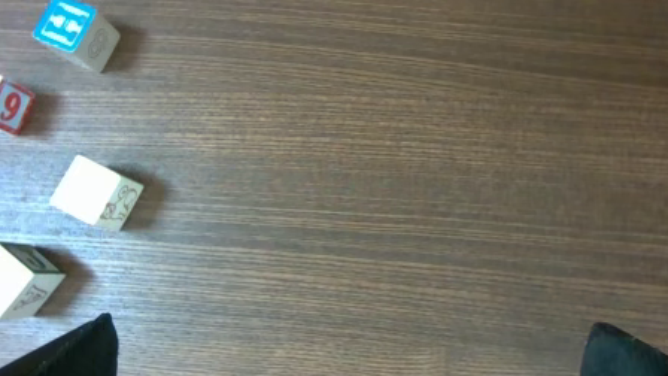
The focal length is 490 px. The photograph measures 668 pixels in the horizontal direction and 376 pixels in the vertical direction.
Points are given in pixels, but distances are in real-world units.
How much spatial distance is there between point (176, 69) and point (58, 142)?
86 millimetres

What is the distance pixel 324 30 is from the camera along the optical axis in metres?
0.31

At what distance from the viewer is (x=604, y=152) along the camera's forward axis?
28.1 centimetres

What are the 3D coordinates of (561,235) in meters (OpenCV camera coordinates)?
(0.131, 0.027, 0.274)

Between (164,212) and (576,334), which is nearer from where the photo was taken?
(576,334)

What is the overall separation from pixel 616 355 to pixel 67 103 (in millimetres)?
327

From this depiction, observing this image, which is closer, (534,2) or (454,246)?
(454,246)

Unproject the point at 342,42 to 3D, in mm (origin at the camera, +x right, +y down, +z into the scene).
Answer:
(5, -94, 308)

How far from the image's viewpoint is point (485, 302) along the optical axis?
0.883ft

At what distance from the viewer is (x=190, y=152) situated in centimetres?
29.9

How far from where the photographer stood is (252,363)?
27.2 cm

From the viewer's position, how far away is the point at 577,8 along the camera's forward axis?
11.90 inches

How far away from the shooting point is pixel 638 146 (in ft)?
0.92

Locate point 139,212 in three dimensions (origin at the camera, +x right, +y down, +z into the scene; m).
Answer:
(-0.116, 0.014, 0.293)

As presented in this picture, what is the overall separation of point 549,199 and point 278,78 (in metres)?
0.18

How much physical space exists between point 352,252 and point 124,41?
203 millimetres

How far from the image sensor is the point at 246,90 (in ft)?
1.00

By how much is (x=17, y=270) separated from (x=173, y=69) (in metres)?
0.14

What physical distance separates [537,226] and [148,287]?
22.7 centimetres

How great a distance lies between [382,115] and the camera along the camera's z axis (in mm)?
296

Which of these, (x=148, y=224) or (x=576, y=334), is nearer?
(x=576, y=334)
